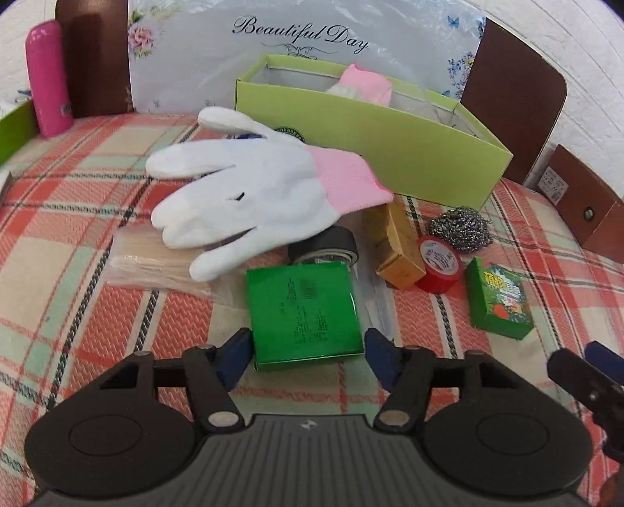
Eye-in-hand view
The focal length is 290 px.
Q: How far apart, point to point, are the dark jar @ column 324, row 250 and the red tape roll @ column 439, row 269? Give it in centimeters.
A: 9.4 cm.
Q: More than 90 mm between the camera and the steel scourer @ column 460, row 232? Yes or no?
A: Yes.
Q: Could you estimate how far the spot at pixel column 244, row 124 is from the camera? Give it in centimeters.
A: 18.6 cm.
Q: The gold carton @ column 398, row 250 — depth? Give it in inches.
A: 7.2 in.
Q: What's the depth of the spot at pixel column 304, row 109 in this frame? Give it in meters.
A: 0.219 m.
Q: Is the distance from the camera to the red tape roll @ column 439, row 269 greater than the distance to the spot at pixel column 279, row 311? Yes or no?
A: Yes.
